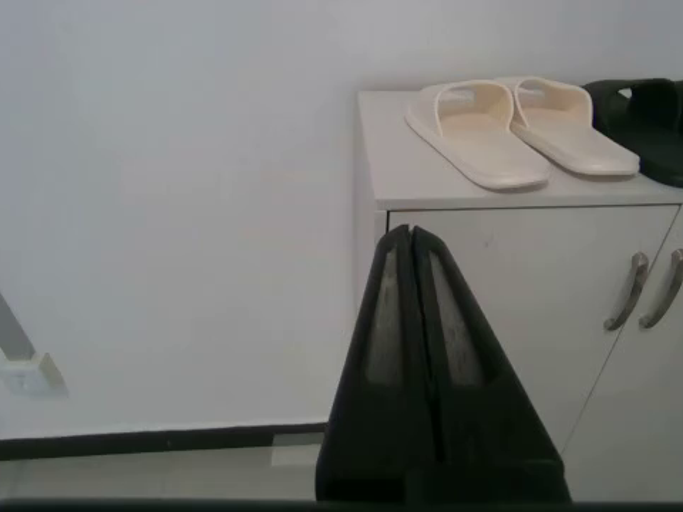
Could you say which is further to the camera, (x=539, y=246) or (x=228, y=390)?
(x=228, y=390)

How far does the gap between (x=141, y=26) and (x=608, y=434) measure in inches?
24.95

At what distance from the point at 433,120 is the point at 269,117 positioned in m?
0.212

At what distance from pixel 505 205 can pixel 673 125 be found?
0.190m

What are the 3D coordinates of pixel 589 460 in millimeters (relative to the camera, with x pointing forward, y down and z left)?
(511, 237, -287)

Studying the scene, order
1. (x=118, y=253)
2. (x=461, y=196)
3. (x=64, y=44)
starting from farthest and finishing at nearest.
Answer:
(x=118, y=253) → (x=64, y=44) → (x=461, y=196)

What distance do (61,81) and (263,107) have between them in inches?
7.74

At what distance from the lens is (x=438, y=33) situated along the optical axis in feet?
1.529

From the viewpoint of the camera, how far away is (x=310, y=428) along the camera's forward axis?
797 mm

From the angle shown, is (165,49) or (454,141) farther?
(165,49)

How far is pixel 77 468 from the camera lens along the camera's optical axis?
31.13 inches

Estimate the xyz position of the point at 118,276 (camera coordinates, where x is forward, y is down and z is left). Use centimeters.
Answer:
(60.5, 2.6, 28.3)

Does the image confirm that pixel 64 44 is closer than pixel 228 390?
Yes

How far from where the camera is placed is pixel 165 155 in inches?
20.49

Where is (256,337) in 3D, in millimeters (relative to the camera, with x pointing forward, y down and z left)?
(677, 118, 122)

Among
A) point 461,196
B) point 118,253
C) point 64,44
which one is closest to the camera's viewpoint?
point 461,196

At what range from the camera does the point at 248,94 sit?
48.9cm

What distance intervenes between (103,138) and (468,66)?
1.303ft

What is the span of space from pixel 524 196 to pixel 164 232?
17.08 inches

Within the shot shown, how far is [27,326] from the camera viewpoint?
2.113 feet

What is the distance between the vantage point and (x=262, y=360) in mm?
704

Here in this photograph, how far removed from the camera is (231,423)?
781 millimetres

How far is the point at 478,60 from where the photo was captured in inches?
18.95
